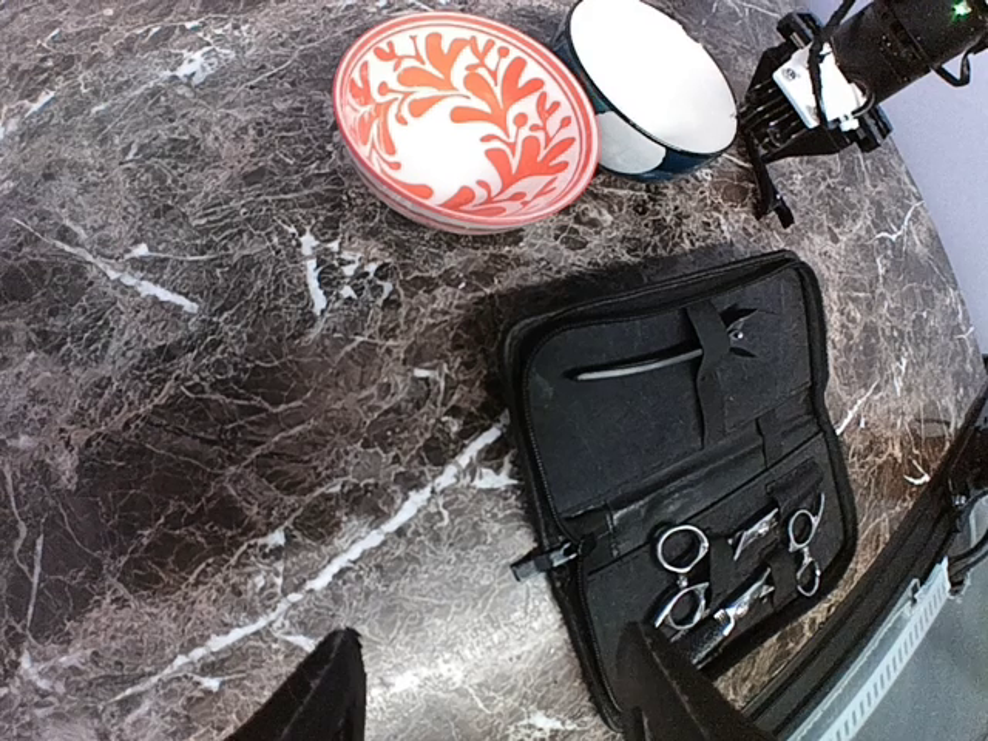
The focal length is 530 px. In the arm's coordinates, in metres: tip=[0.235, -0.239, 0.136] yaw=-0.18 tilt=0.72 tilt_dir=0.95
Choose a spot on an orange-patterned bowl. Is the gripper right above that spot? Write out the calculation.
Orange-patterned bowl: at (468, 127)
Where the gripper would land: (387, 568)
Gap right in the image ≈ 0.031 m
Gap up in the image ≈ 0.205 m
Image right, in the arm's axes = (cos(yaw), sin(yaw)) = (cos(-0.18), sin(-0.18)) = (0.984, -0.179)
Image up, in the arm's axes = (-sin(yaw), cos(yaw)) = (0.179, 0.984)
Move = gap right × image right + gap up × image up = 0.031 × (0.984, -0.179) + 0.205 × (0.179, 0.984) = (0.067, 0.196) m
New position = tip + move = (0.235, -0.239) + (0.067, 0.196) = (0.302, -0.043) m
Length of the move = √(0.067² + 0.196²) = 0.207 m
Lined up (within 0.02 m)? 0.207 ≥ 0.02, so no
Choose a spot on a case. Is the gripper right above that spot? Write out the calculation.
Case: at (712, 440)
Where the gripper would land: (387, 568)
Gap right in the image ≈ 0.165 m
Gap up in the image ≈ 0.052 m
Image right, in the arm's axes = (cos(yaw), sin(yaw)) = (cos(-0.18), sin(-0.18)) = (0.984, -0.179)
Image up, in the arm's axes = (-sin(yaw), cos(yaw)) = (0.179, 0.984)
Move = gap right × image right + gap up × image up = 0.165 × (0.984, -0.179) + 0.052 × (0.179, 0.984) = (0.172, 0.022) m
New position = tip + move = (0.235, -0.239) + (0.172, 0.022) = (0.407, -0.217) m
Length of the move = √(0.172² + 0.022²) = 0.173 m
Lined up (within 0.02 m)? 0.173 ≥ 0.02, so no
